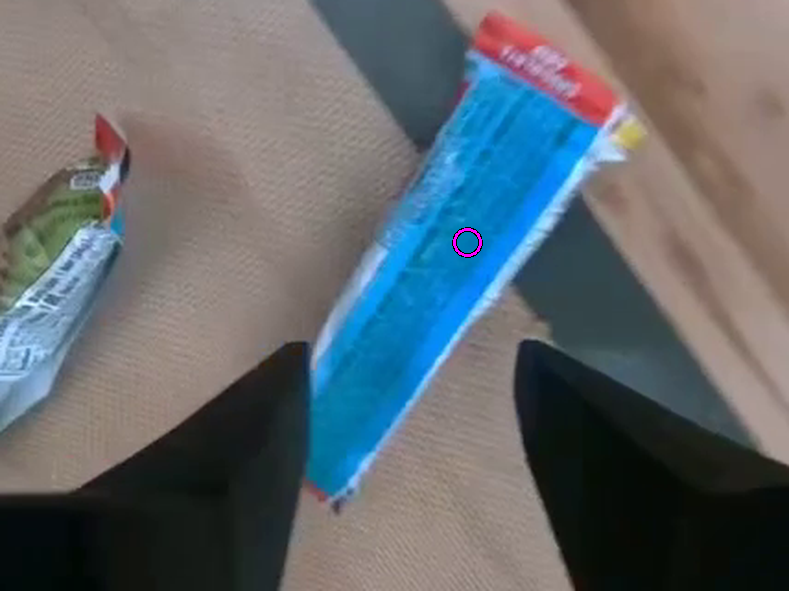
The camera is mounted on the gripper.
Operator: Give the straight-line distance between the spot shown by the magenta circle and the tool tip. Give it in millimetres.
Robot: 33 millimeters.
